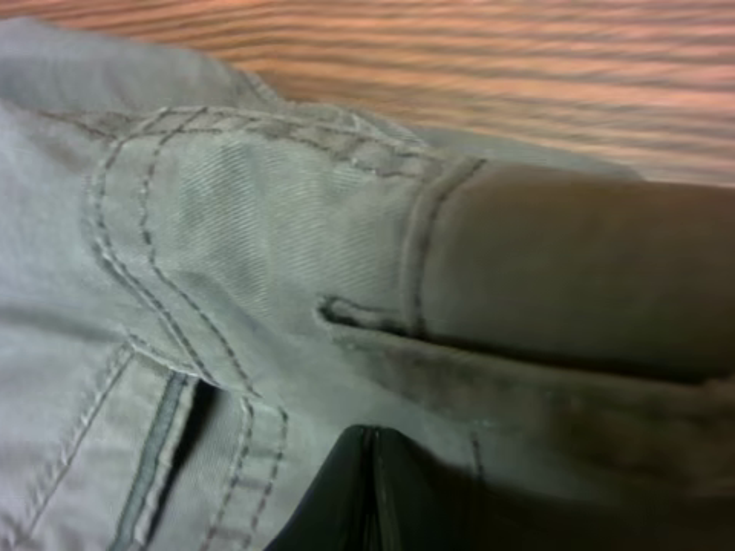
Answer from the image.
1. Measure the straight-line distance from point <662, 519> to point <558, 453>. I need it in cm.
Somewhere around 2.2 centimeters.
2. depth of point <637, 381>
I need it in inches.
It's roughly 3.6 inches from the lens.
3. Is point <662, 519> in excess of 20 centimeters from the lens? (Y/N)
N
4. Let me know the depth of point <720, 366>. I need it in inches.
I'd say 3.5 inches.
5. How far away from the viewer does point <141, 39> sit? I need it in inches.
I'd say 5.8 inches.
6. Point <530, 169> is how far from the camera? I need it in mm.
Roughly 104 millimeters from the viewpoint.
